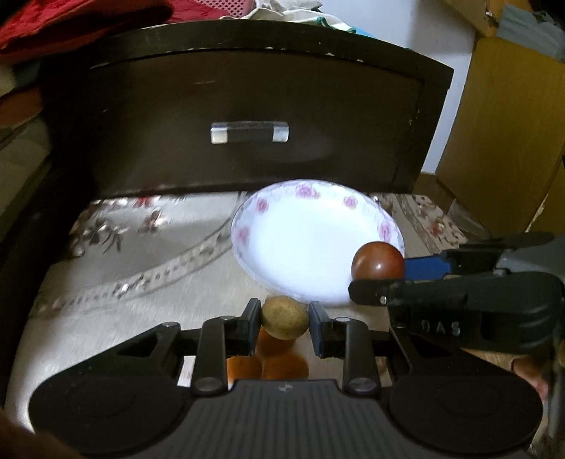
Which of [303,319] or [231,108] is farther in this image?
[231,108]

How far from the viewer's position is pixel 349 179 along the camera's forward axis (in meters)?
0.362

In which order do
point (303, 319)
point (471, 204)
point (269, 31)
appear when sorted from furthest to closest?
point (471, 204) > point (269, 31) > point (303, 319)

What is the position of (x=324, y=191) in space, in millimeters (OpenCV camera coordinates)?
(52, -67, 323)

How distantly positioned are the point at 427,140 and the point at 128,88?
403 millimetres

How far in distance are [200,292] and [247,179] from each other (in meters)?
0.169

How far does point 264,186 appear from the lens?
1.146 ft

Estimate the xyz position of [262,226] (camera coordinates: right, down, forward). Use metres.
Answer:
(-0.023, -0.020, 0.290)

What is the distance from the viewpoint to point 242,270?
259 mm

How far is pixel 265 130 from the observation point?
275 mm

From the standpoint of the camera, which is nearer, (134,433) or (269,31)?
(134,433)

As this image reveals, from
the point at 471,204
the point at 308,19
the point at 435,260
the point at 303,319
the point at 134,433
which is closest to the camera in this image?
the point at 134,433

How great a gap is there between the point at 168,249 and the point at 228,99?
180 millimetres

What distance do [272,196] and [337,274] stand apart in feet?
0.399

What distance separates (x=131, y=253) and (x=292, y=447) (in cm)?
27.8

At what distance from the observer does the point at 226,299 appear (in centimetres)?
23.3

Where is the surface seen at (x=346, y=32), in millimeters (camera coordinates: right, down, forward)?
(69, -232, 211)

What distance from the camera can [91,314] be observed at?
0.195m

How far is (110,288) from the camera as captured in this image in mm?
221

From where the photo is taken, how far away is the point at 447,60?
0.550 meters

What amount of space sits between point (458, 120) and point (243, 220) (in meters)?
0.858

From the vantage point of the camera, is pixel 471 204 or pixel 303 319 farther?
pixel 471 204

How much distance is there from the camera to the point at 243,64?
0.758 ft
